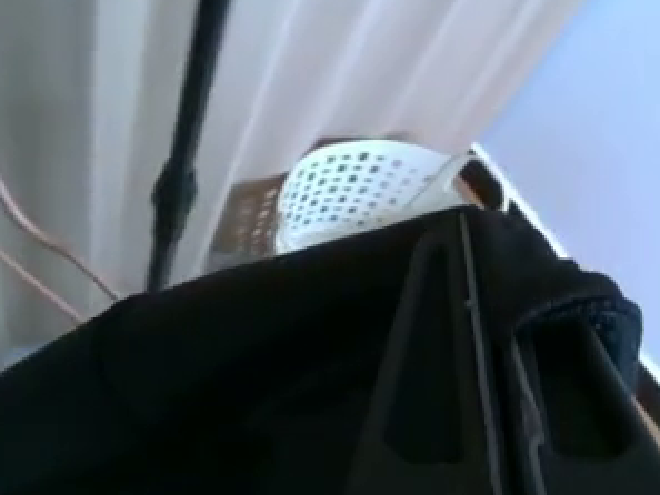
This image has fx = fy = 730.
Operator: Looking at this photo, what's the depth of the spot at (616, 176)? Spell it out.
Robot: One hundred forty-nine centimetres.
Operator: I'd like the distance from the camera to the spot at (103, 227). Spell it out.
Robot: One hundred seven centimetres.
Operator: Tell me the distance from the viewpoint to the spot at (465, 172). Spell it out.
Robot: One hundred eighty-six centimetres.
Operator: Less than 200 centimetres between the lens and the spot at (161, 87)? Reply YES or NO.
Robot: YES.
